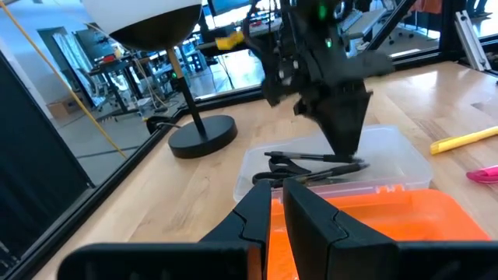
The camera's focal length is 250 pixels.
<question>Is the gripper going to be short of the pink highlighter even after moving 20 cm in the direction it points? Format: JSON</question>
<answer>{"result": false}</answer>
<question>Relative to the gripper, how far over to the left or right is the black scissors in cm? Format: JSON Use signs: + is left.</question>
<answer>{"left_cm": -3.8}</answer>
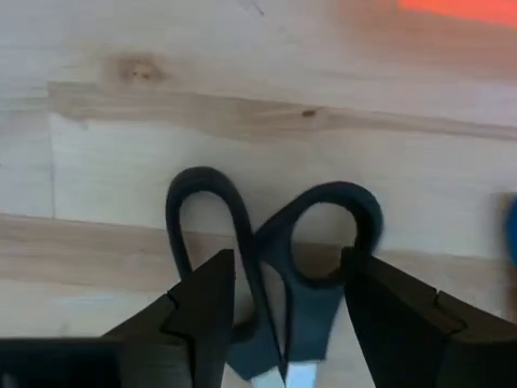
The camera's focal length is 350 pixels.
<question>Relative to the gripper, how far over to the left or right is the black scissors in cm? Format: JSON Count left as positive.</question>
<answer>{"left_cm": 0.5}</answer>
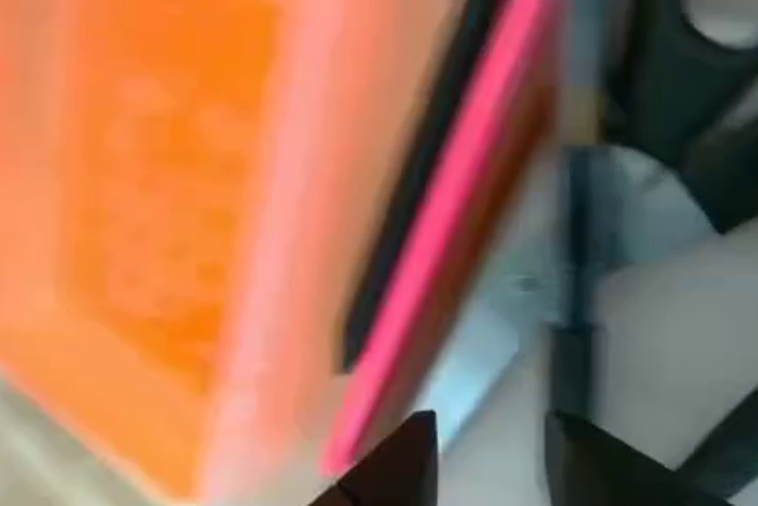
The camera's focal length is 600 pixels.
<question>Relative to the gripper, how far over to the left or right is the pink highlighter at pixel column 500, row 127 in cm? Format: JSON Positive means left.</question>
<answer>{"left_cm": -0.3}</answer>
